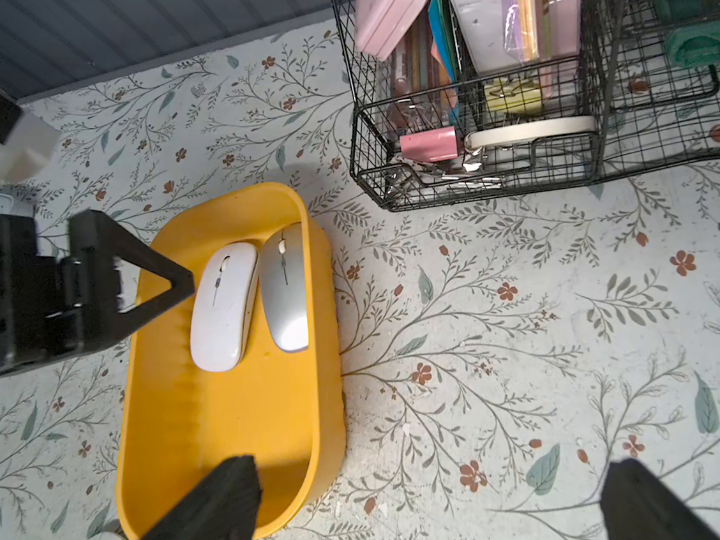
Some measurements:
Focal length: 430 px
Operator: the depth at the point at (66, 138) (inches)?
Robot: It's about 26.3 in away.
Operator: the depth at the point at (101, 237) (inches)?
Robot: It's about 9.7 in away.
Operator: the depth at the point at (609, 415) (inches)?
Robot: It's about 10.9 in away.
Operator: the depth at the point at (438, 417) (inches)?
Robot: It's about 13.0 in away.
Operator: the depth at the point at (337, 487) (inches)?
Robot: It's about 13.9 in away.
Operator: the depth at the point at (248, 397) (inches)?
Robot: It's about 16.0 in away.
